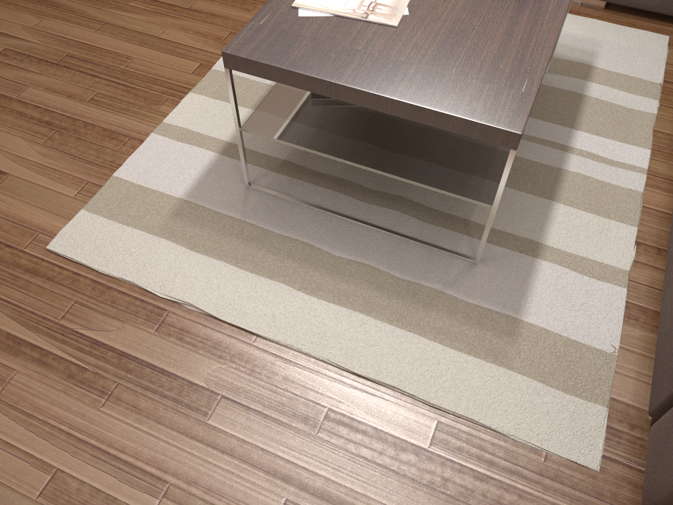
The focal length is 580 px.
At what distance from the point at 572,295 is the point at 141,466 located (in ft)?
4.41

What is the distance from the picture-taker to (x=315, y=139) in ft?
6.06

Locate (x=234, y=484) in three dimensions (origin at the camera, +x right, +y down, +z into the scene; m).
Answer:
(-0.26, 0.59, 1.48)

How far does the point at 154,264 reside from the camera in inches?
73.9

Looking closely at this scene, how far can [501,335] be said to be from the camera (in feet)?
5.67

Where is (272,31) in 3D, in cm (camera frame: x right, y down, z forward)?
(-19, -64, 170)

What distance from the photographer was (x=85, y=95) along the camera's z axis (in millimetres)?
2401

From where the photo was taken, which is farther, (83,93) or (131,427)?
(83,93)

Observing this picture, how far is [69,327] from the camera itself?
68.9 inches

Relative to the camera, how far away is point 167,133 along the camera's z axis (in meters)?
2.25

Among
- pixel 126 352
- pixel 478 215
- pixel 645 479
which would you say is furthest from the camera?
pixel 478 215

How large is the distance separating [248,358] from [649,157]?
1.65 metres

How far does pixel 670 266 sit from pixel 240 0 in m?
2.21

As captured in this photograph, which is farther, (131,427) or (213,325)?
(213,325)

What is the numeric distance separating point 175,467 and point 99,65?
1808mm

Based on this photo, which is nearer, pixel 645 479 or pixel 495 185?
pixel 645 479

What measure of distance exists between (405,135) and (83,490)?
4.44ft

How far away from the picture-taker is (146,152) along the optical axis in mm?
2188

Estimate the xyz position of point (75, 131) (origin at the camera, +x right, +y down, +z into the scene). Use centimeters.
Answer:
(-101, -47, 227)

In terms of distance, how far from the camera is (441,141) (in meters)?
1.84

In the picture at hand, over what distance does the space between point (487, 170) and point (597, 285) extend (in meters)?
0.51

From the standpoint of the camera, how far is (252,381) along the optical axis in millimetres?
1647

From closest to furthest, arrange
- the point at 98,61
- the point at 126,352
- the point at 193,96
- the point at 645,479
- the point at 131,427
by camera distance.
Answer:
1. the point at 645,479
2. the point at 131,427
3. the point at 126,352
4. the point at 193,96
5. the point at 98,61
